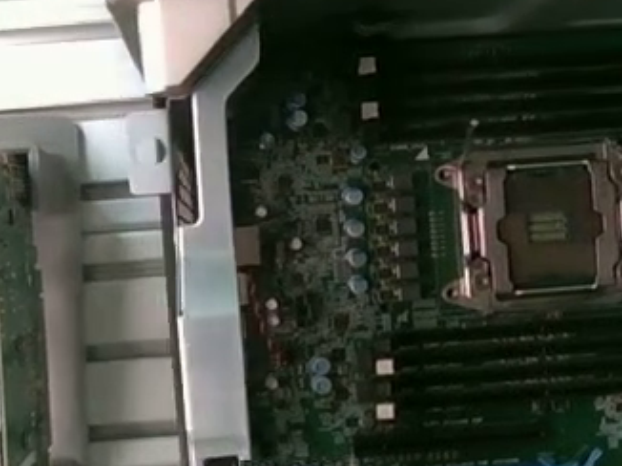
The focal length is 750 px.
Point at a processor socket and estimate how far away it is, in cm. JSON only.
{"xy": [546, 226], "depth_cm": 35.2}
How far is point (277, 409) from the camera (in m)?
0.354
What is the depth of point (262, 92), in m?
0.353
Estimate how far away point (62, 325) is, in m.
0.367
